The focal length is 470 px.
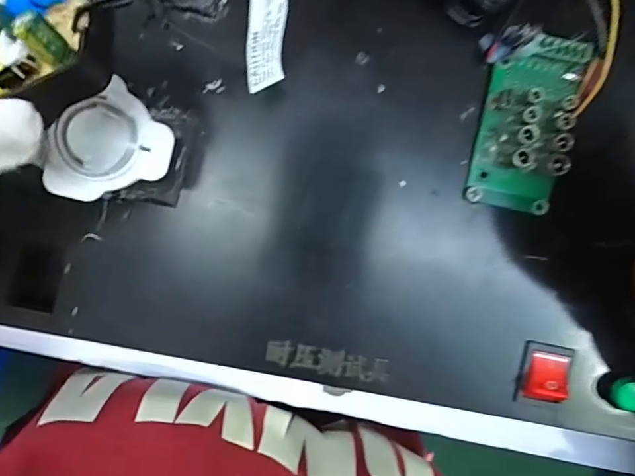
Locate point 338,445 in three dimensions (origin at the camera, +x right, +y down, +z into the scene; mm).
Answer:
(12, 114, 256)

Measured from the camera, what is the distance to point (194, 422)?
22.8 centimetres

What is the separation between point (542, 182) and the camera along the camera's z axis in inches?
8.72

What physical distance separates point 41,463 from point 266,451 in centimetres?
9.9

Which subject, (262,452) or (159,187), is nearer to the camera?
(159,187)

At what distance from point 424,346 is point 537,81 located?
0.707 feet

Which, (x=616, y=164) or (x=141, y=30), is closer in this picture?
(x=141, y=30)

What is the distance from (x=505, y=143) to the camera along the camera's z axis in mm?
219

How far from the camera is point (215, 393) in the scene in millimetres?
252

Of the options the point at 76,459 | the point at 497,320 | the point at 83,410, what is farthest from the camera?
the point at 497,320

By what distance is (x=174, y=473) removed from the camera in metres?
0.206

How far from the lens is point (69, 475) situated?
0.650 feet

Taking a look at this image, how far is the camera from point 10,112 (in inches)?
4.75

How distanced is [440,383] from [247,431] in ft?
0.558

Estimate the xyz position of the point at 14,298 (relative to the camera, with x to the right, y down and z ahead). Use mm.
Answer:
(-143, 29, 220)

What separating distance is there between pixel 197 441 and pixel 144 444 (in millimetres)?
24

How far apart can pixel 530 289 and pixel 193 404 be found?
21.4 cm

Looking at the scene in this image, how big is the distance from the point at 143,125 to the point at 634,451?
0.319 meters

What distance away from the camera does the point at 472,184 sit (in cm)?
22.2

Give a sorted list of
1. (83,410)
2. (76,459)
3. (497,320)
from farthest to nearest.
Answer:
1. (497,320)
2. (83,410)
3. (76,459)

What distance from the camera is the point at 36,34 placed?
11.4cm

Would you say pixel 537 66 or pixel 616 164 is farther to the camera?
pixel 616 164

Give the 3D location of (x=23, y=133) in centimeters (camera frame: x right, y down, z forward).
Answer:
(-7.7, -2.7, 12.3)
